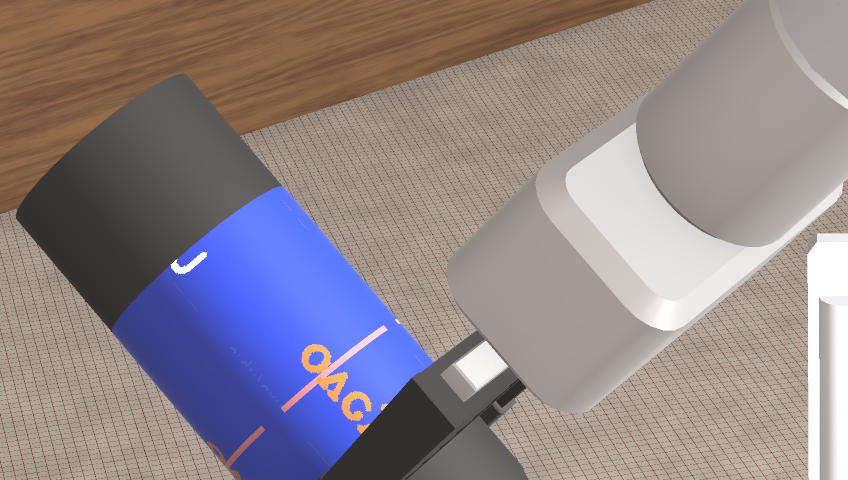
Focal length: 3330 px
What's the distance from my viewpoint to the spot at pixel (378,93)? Around 174.7 in.
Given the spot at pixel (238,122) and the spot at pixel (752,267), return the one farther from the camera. The spot at pixel (238,122) sits farther back.
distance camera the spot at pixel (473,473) Roughly 33.8 in from the viewpoint.
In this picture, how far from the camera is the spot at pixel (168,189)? Around 33.9 in.
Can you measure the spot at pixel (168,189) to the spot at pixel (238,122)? Best guess: 136.2 in.
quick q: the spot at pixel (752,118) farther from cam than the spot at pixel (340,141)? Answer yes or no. no
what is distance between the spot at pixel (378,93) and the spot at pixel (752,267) Looks like 144.1 in.
